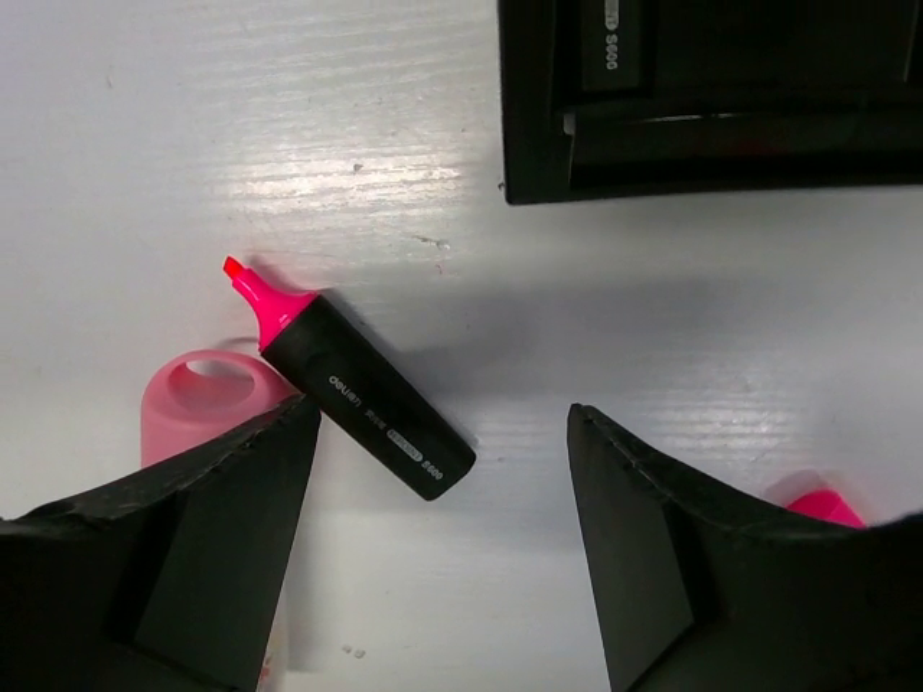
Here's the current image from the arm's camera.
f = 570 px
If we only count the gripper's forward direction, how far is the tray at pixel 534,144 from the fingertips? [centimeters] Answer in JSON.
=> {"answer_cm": 2.6}
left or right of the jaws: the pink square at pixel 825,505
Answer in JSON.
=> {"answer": "right"}
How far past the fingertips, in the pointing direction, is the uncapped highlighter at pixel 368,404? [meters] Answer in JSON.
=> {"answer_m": 0.015}
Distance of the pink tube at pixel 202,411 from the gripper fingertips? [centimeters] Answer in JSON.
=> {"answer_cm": 6.7}
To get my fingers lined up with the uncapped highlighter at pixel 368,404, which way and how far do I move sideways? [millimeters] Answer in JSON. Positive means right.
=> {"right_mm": -23}
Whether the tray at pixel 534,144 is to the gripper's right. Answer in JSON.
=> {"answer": true}
